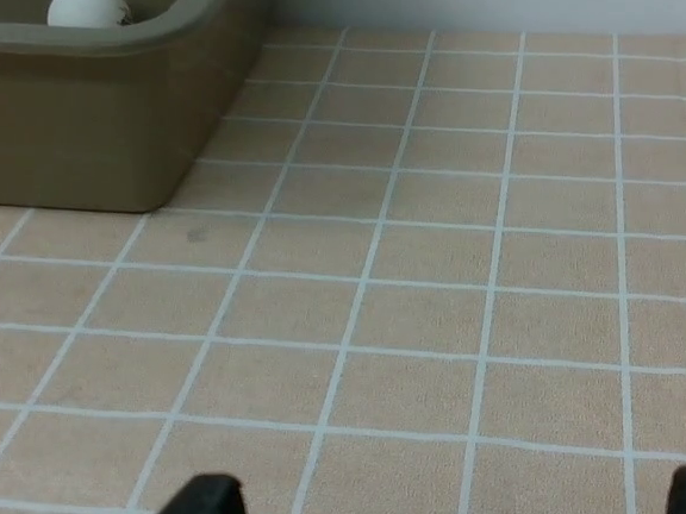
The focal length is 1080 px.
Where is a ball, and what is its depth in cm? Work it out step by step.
Pixel: (87, 4)
Opposite edges: (50, 4), (126, 4)
Apparent size = 126 - 50 = 76 px
True size ≈ 3.7 cm
Distance from the camera = focal length × true size / apparent size = 1080 × 3.7 / 76 = 52.6 cm
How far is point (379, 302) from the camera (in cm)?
39.1
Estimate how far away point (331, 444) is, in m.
0.336
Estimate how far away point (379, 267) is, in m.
0.409
